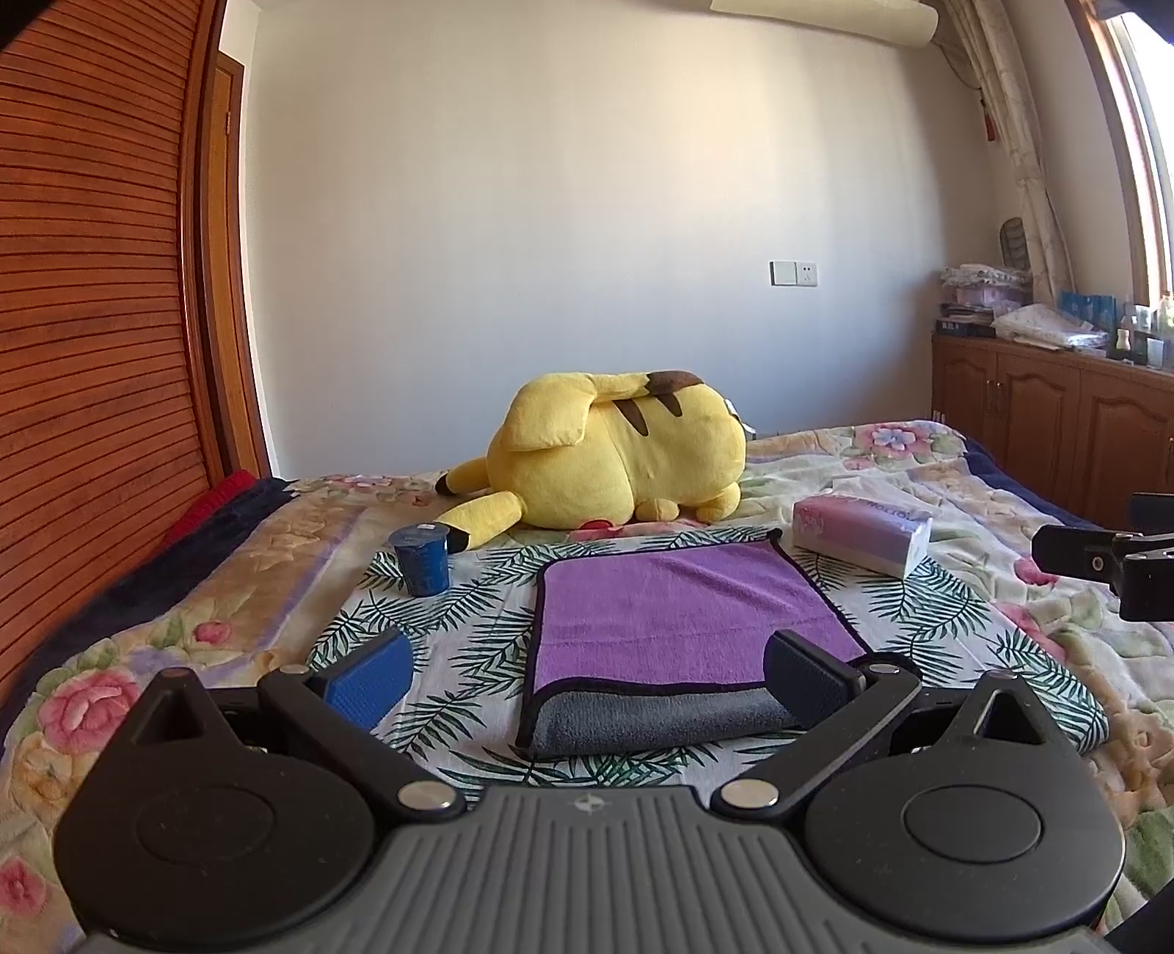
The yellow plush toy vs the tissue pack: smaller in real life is the tissue pack.
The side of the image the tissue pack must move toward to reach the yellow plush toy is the left.
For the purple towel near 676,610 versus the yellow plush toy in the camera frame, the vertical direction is down.
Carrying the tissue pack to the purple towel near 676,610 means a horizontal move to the left in the frame.
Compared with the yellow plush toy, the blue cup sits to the left in the photo.
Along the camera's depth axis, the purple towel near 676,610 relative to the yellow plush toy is closer.
